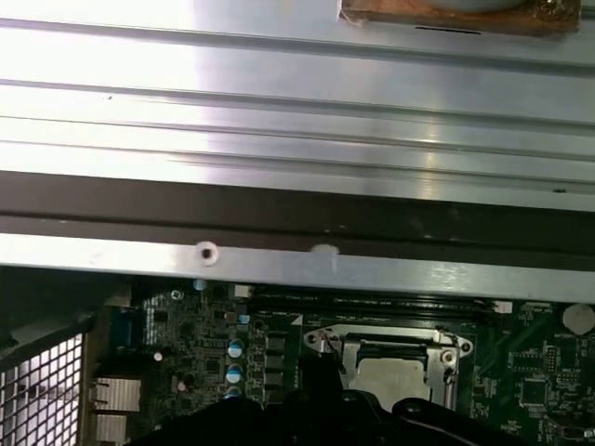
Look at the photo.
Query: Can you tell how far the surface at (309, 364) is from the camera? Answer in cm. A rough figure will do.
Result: Approximately 14 cm.
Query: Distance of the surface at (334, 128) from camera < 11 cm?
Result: Nope
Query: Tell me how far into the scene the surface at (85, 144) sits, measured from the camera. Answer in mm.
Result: Approximately 241 mm.
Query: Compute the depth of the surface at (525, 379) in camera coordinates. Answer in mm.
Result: Close to 224 mm.
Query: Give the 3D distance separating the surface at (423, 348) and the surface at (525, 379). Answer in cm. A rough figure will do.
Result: It comes to 7 cm.
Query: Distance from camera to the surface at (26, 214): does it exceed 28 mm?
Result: Yep
